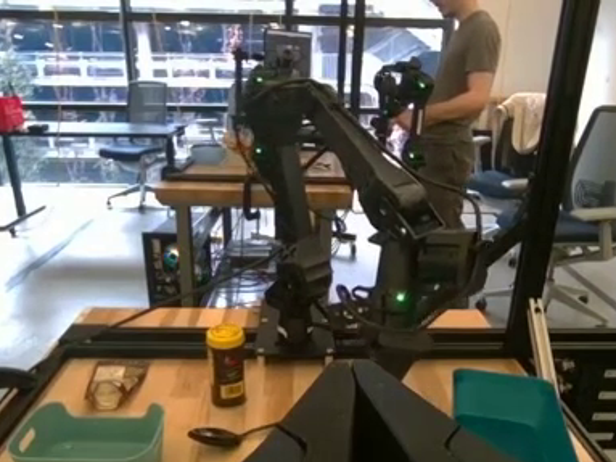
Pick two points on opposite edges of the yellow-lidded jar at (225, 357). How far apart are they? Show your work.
Physical size ≈ 11.4 cm
Edge pixels: (225, 324), (225, 406)
Apparent size = 406 - 324 = 82 px
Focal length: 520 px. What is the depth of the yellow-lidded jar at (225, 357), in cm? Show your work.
Depth = focal length * physical size / apparent size = 520 * 11.4 / 82 = 72.3 cm
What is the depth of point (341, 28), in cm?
399.6
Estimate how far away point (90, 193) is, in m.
4.625
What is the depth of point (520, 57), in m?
4.065
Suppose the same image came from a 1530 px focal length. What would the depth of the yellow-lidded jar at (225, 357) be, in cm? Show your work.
Depth = focal length * physical size / apparent size = 1530 * 11.4 / 82 = 212.7 cm
